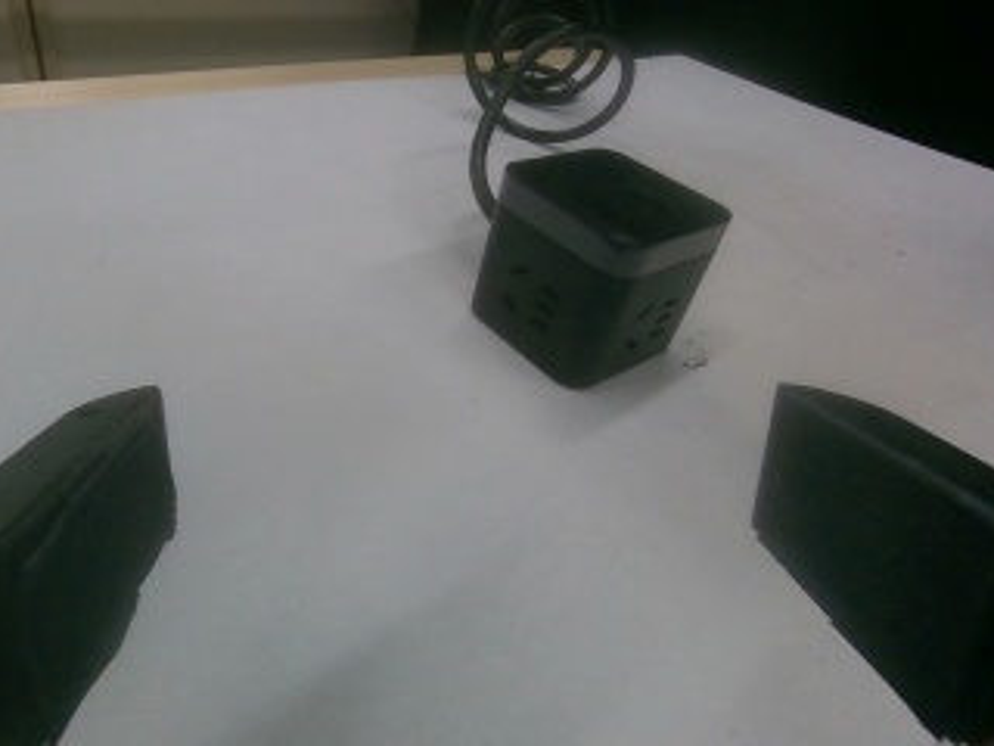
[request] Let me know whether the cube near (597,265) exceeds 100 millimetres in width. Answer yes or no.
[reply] No
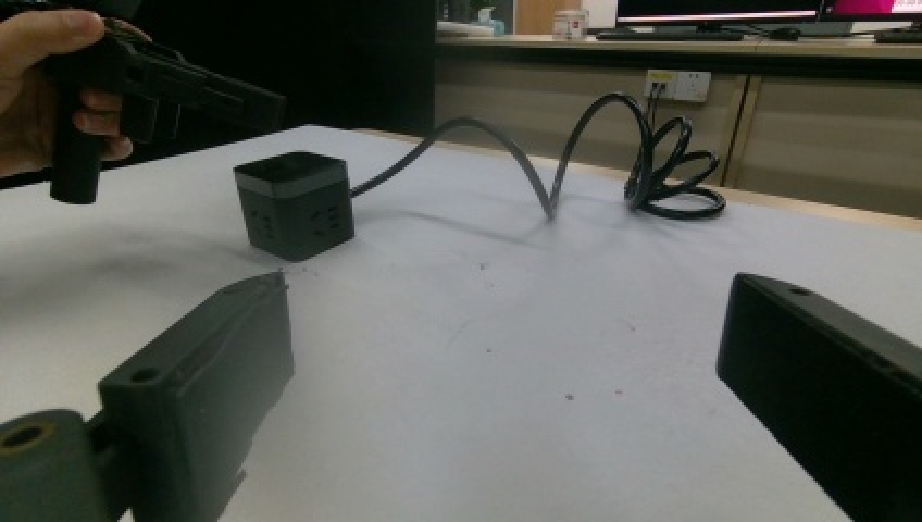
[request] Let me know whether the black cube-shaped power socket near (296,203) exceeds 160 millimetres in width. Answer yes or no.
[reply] No
